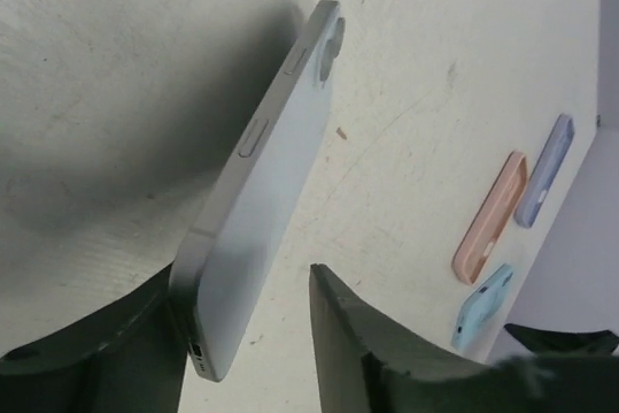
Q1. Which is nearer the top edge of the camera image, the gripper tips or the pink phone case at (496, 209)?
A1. the pink phone case at (496, 209)

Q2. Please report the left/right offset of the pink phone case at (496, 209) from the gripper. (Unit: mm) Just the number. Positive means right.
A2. 256

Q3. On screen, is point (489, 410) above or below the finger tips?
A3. below

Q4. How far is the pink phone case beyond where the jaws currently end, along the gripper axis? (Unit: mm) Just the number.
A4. 244

